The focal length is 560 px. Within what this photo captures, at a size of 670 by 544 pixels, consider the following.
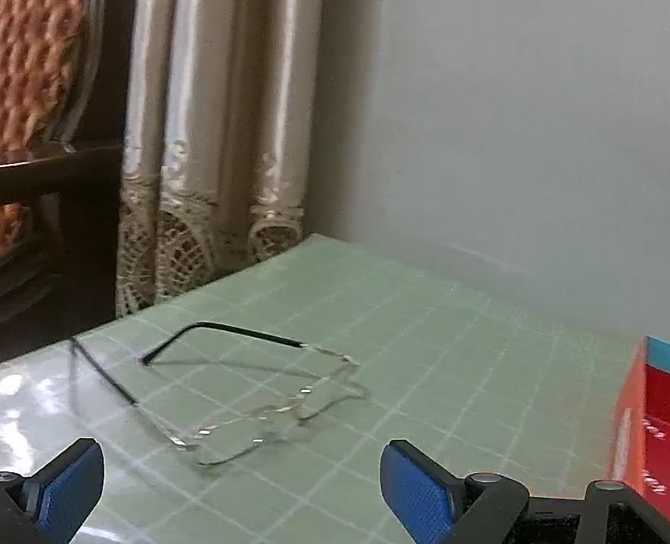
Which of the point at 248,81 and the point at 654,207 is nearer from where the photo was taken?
the point at 654,207

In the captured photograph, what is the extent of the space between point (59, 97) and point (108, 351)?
1.536ft

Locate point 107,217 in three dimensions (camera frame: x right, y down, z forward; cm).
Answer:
(-27.9, -7.1, 65.7)

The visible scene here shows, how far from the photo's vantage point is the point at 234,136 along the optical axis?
2.012ft

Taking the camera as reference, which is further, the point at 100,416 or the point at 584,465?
the point at 584,465

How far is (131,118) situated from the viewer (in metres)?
0.576

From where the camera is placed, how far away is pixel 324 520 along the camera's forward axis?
0.233m

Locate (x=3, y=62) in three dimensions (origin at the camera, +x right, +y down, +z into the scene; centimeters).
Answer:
(-48.5, -33.1, 70.9)

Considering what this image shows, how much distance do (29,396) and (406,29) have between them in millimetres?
524

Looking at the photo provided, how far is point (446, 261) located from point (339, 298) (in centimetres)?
19.3

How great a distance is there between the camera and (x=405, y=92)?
604mm

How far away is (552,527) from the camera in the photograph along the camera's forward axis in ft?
0.284

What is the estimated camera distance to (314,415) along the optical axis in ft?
1.014

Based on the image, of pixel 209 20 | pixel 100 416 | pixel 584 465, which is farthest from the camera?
pixel 209 20

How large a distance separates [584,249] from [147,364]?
0.435 m

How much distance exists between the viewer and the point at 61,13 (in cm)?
64.5

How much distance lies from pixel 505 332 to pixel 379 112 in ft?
0.964

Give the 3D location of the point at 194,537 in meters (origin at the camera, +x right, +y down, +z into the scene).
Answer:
(-0.055, 0.108, 0.208)

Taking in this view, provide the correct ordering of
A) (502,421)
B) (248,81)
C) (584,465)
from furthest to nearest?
(248,81) → (502,421) → (584,465)

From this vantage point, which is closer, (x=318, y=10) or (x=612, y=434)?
(x=612, y=434)

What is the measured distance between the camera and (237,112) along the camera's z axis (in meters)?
0.607

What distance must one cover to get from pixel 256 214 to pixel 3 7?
1.892 feet

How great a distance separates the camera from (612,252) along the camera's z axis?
525mm
